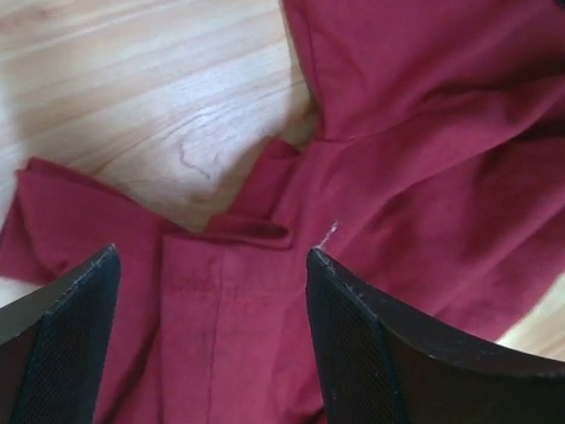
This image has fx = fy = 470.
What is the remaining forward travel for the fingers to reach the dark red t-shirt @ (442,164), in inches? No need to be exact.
3

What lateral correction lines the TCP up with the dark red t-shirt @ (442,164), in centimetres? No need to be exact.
11 to the right

